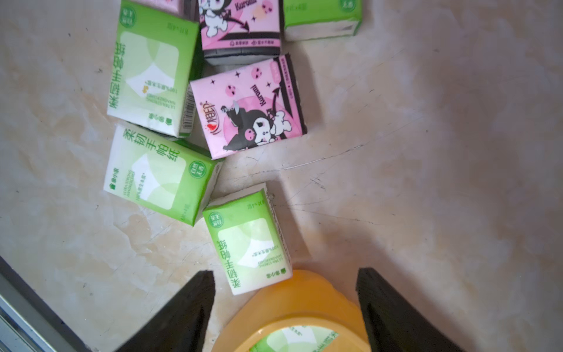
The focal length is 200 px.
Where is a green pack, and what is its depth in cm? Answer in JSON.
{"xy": [159, 174], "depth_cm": 14.8}
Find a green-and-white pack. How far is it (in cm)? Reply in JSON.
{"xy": [241, 220], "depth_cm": 15.2}
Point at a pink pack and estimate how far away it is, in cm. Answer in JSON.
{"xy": [247, 99], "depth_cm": 13.8}
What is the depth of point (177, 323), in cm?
7.3
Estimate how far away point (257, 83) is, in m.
0.136
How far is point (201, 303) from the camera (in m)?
0.088
